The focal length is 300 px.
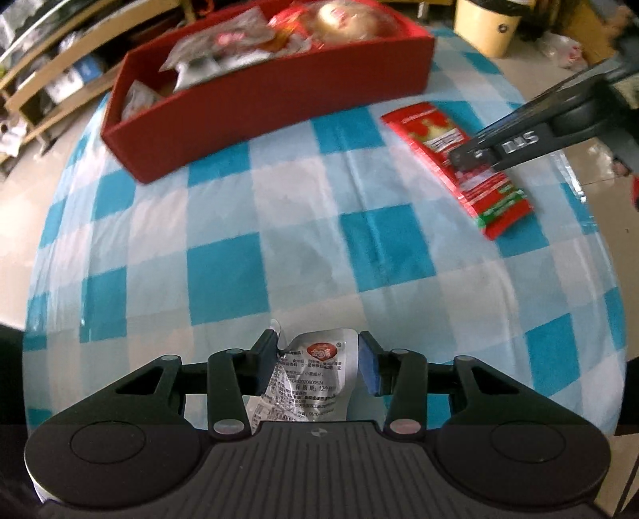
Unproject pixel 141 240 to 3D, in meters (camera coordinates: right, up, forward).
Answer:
(-0.139, 0.024, 0.206)

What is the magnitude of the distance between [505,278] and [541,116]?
127 mm

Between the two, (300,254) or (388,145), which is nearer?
(300,254)

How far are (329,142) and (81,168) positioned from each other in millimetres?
285

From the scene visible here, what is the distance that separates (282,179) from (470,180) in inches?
5.66

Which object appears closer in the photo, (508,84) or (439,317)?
(439,317)

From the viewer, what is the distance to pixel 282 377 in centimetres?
14.2

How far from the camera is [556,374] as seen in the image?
15.7 centimetres

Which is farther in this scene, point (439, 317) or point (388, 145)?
point (388, 145)

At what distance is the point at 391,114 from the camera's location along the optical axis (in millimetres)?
226

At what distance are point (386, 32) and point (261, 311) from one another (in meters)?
0.26

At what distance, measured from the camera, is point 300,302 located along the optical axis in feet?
0.60

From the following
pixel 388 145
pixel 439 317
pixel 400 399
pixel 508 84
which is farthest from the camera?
pixel 508 84

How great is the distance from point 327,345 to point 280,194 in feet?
0.39

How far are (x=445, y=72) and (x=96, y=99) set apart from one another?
3.849ft

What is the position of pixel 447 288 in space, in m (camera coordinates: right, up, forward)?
(0.084, -0.012, 0.183)

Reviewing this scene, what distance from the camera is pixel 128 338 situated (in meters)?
0.18

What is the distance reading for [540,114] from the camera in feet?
0.28

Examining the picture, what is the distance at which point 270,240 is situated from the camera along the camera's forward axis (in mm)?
199

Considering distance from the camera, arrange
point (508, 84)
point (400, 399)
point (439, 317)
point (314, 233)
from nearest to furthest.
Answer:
1. point (400, 399)
2. point (439, 317)
3. point (314, 233)
4. point (508, 84)

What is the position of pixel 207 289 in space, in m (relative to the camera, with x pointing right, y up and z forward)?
(-0.074, -0.013, 0.189)

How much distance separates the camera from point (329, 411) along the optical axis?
0.449 ft

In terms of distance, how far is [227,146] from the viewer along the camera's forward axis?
0.23m
